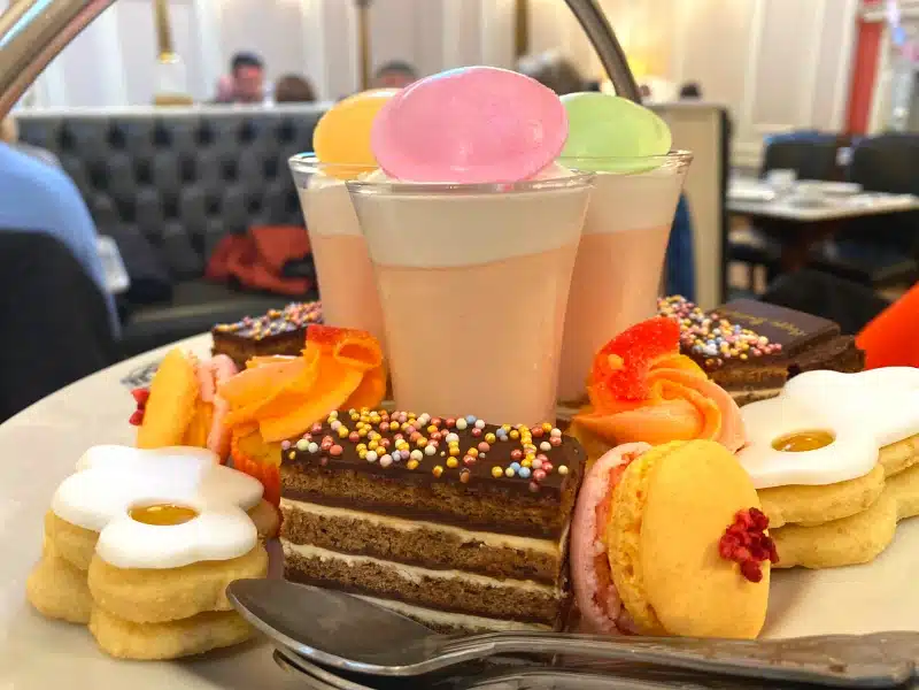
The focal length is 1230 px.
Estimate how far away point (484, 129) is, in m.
0.222
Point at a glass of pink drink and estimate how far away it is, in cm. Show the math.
Location: (475, 291)
Edges: (468, 185), (484, 418)
Apparent span = √((484 − 468)² + (418 − 185)²) = 234 px
Real span ≈ 4.4 cm
Distance from the camera = focal length × real span ÷ apparent span = 1230 × 4.4 ÷ 234 = 23.1 cm
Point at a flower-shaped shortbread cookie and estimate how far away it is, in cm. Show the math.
Location: (164, 491)
Edges: (56, 493), (252, 521)
Apparent span = √((252 − 56)² + (521 − 493)²) = 198 px
Real span ≈ 3.7 cm
Distance from the camera = focal length × real span ÷ apparent span = 1230 × 3.7 ÷ 198 = 23.0 cm
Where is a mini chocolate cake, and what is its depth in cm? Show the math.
Location: (434, 516)
Edges: (283, 489), (565, 542)
Apparent span = √((565 − 283)² + (542 − 489)²) = 287 px
Real span ≈ 5.1 cm
Distance from the camera = focal length × real span ÷ apparent span = 1230 × 5.1 ÷ 287 = 21.9 cm
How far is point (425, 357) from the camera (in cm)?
24.0
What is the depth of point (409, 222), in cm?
22.6
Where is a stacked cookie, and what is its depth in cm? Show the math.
Location: (151, 550)
Edges: (26, 589), (261, 513)
Apparent span = √((261 − 26)² + (589 − 513)²) = 247 px
Real span ≈ 4.4 cm
Distance from the camera = focal length × real span ÷ apparent span = 1230 × 4.4 ÷ 247 = 21.9 cm
